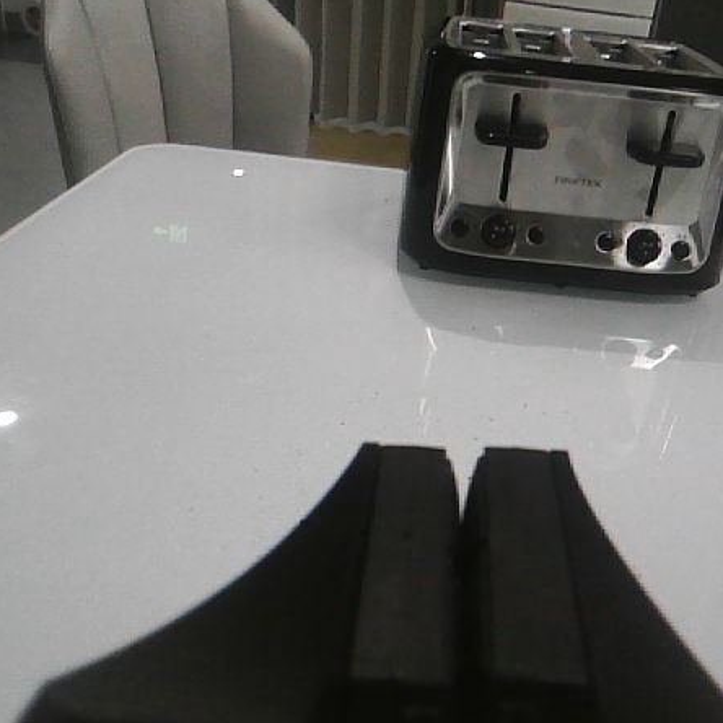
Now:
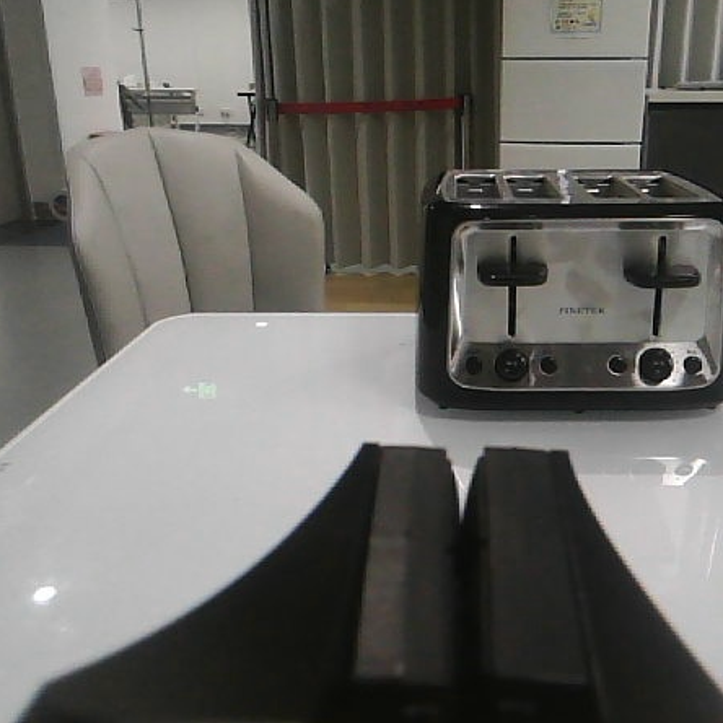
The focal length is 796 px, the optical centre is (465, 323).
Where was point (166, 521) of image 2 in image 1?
[134, 350]
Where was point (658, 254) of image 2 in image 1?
[665, 130]
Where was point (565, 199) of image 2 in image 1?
[576, 59]
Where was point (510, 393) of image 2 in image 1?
[494, 260]
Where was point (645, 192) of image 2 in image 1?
[659, 63]
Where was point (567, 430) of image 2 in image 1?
[546, 304]
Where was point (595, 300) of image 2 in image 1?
[592, 172]
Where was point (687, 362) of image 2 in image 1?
[676, 246]
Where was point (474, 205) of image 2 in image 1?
[479, 54]
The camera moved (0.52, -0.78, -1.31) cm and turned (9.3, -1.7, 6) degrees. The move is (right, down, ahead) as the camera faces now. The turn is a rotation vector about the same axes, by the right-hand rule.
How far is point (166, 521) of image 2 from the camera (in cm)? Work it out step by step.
Same point in image 1: (134, 350)
Lens distortion: small
Corrected for the turn = (134, 350) rotated by (-9.3, 1.7, -6) degrees = (166, 514)
Disparity in y = 514 − 521 = -7 px, too small to triangulate
Depth ≈ 50.2 cm
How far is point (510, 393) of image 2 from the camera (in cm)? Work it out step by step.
Same point in image 1: (494, 260)
Lens distortion: small
Corrected for the turn = (494, 260) rotated by (-9.3, 1.7, -6) degrees = (518, 385)
Disparity in x = 518 − 510 = 8 px, too small to triangulate
Depth ≈ 63.5 cm
